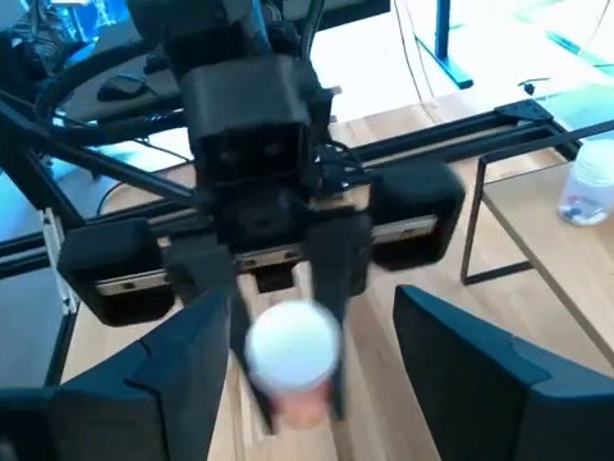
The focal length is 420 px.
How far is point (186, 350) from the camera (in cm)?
7.1
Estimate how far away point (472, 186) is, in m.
0.586
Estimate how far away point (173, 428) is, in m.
0.065
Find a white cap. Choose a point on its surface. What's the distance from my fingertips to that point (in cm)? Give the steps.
Where the fingertips would meet: pixel (320, 301), depth ~ 10.9 cm
White cap: pixel (605, 158), depth ~ 29.5 cm
Forward = object depth - fingertip depth = 29.5 - 10.9 = 18.6 cm
Right of the fingertips ~ 22.3 cm
Down from the fingertips ~ -7.1 cm
Total distance = sqrt(forward**2 + right**2 + down**2) = sqrt(18.6**2 + 22.3**2 + (-7.1)**2) = 29.9 cm
